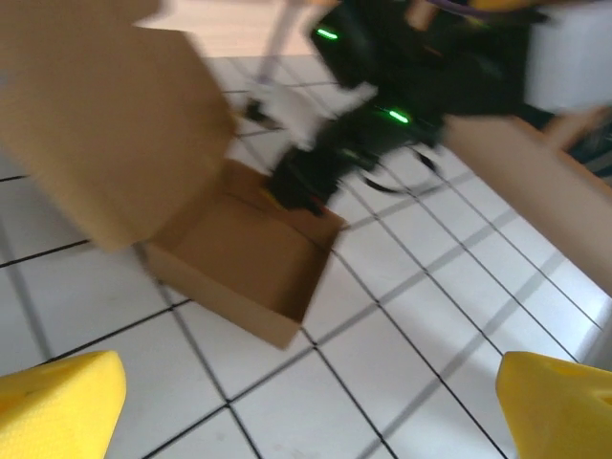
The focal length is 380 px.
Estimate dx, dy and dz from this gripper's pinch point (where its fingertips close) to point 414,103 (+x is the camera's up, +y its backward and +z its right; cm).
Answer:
(12.7, -18.1, 7.9)

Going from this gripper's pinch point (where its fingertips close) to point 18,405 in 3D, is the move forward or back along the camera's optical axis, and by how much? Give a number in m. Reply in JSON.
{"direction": "back", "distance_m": 0.028}

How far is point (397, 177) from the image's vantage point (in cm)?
60.8

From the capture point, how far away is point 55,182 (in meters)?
0.27

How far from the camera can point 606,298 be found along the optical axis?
0.59 m

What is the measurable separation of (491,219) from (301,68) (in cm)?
44.9

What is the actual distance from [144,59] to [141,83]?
2.8 cm

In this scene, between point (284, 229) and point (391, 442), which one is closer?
point (391, 442)

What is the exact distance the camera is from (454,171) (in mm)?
685

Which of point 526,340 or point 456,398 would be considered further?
point 526,340

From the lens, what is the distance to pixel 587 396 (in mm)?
68

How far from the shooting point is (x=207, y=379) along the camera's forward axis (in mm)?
319

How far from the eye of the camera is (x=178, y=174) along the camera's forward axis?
0.35m

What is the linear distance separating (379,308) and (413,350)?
57 millimetres

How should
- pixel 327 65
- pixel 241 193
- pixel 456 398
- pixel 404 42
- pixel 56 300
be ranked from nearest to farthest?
pixel 404 42, pixel 327 65, pixel 56 300, pixel 456 398, pixel 241 193

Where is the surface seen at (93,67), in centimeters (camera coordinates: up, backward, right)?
(13.4, -30.6, -17.2)

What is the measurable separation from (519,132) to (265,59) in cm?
48.0

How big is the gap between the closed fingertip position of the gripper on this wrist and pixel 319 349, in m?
0.29

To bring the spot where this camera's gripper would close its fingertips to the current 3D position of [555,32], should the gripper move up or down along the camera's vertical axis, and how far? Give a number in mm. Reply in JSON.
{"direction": "up", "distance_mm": 147}

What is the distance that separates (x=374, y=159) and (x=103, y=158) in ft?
0.73

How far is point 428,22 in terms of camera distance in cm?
72.8

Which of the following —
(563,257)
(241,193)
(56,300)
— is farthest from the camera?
(563,257)

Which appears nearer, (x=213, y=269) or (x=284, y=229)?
(x=213, y=269)

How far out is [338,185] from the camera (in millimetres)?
369

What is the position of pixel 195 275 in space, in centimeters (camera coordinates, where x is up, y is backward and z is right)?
(-3.8, -32.6, -9.4)

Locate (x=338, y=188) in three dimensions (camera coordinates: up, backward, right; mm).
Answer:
(41, -368, 33)

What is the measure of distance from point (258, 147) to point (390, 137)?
273mm
